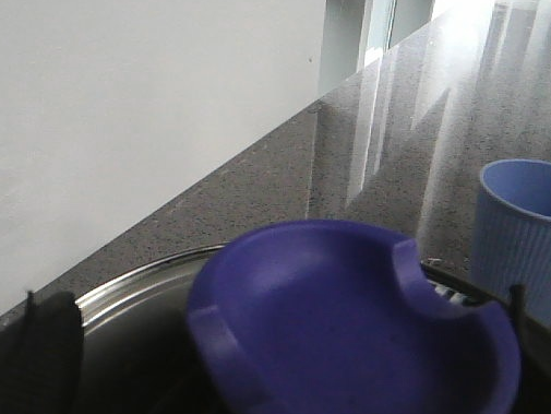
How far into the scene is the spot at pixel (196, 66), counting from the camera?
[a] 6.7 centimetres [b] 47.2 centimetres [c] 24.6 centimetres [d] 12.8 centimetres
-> b
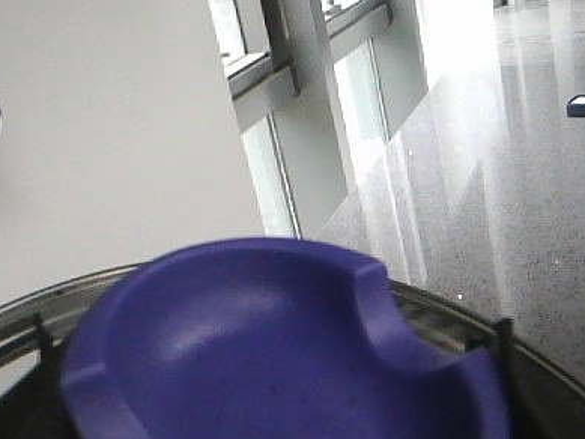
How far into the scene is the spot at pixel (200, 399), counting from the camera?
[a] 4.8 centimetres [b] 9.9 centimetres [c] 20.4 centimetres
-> b
